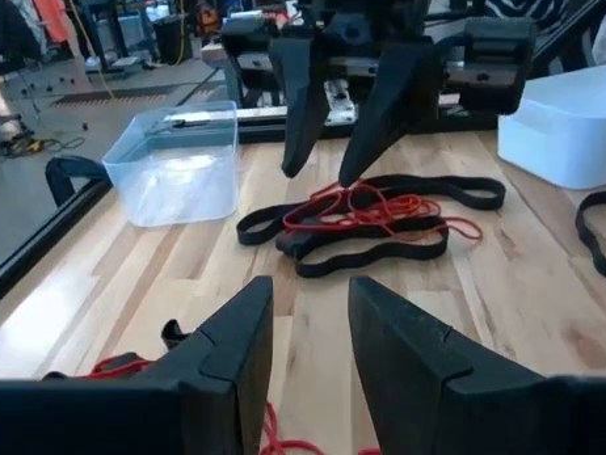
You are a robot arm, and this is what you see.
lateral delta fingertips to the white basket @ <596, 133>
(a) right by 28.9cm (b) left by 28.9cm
(a)
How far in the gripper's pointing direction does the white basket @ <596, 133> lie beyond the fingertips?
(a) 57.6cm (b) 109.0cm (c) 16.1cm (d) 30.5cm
(d)
